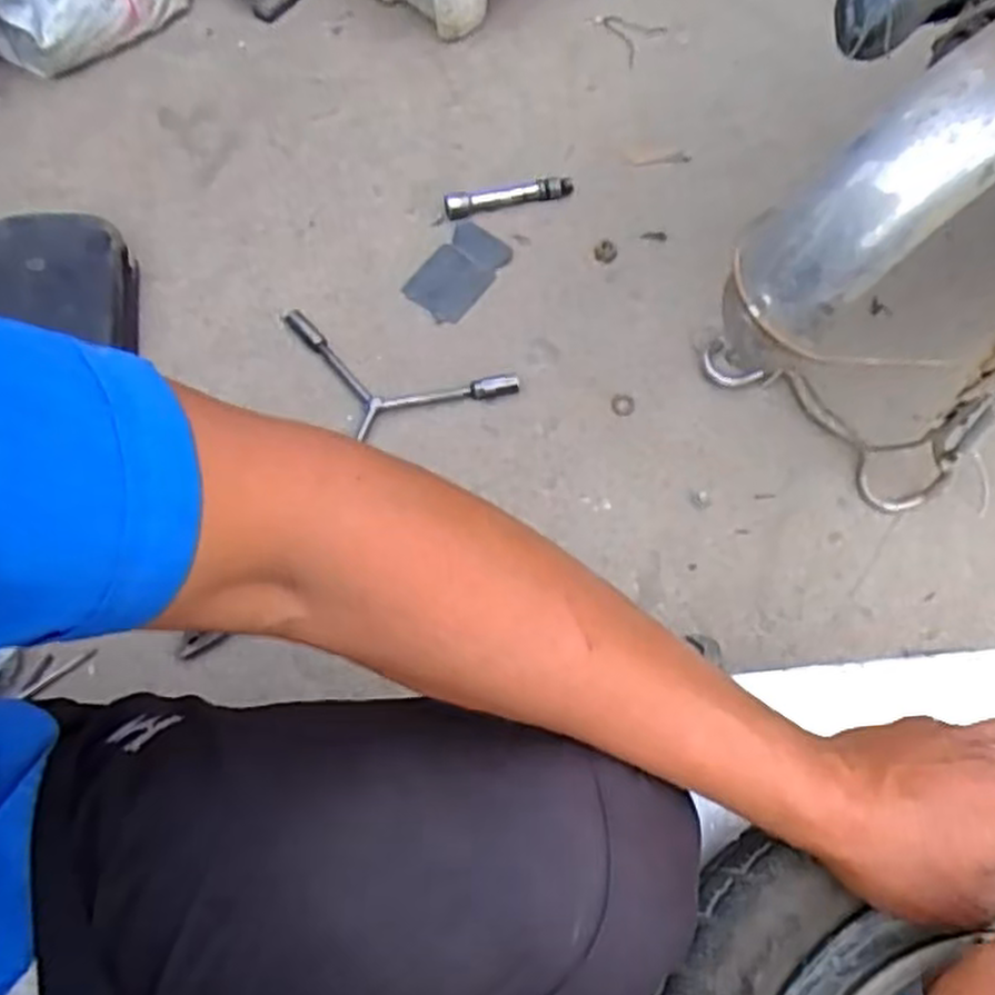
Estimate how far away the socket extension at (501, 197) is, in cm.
99.9
